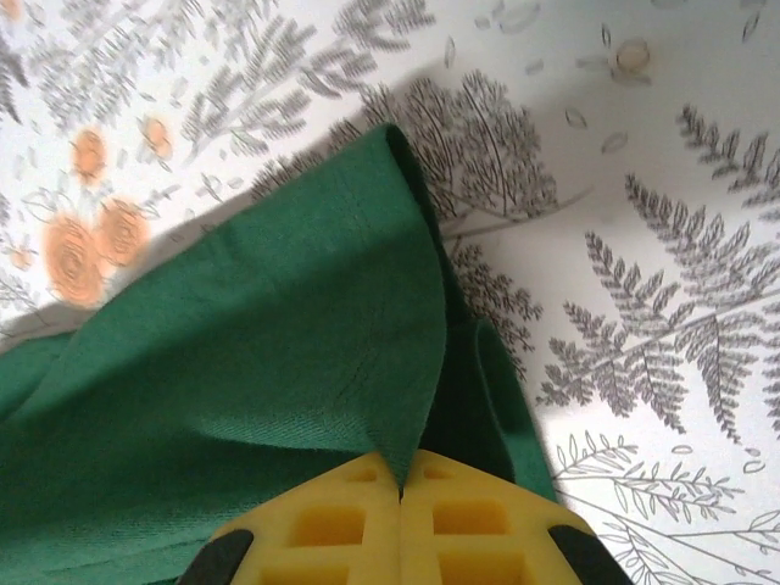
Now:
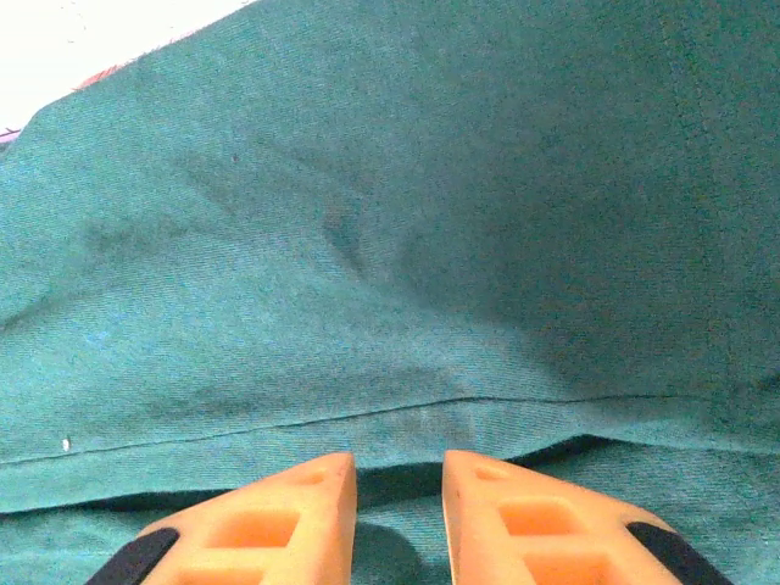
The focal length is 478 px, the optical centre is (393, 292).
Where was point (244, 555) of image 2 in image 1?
on the gripper
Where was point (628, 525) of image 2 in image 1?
on the gripper
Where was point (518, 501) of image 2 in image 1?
on the gripper
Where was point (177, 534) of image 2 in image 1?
on the gripper
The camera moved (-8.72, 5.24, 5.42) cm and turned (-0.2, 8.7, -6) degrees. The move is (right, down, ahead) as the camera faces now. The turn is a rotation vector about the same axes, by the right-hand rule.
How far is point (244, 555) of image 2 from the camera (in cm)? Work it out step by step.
In image 1: it moves with the camera, so can't triangulate
Depth ≈ 5.8 cm
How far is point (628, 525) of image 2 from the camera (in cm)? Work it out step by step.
In image 1: it moves with the camera, so can't triangulate
Depth ≈ 6.2 cm
